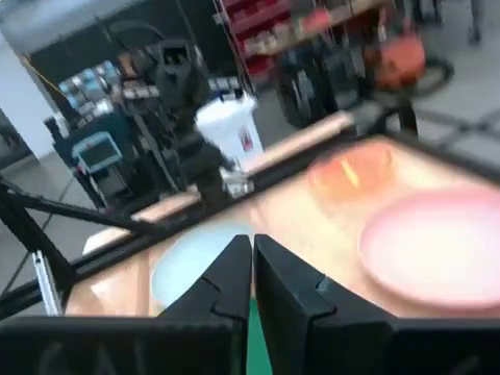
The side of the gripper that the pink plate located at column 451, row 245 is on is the right.
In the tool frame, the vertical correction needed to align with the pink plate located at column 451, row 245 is 0.150 m down.
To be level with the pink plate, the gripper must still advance 0.261 m.
